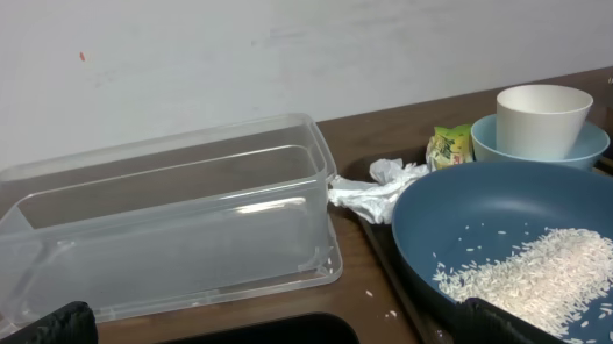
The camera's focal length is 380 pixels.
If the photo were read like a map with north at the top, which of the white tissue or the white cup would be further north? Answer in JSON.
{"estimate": "the white cup"}
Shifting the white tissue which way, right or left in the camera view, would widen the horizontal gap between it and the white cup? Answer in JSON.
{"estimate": "left"}
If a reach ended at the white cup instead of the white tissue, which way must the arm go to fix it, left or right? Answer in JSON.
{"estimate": "left"}
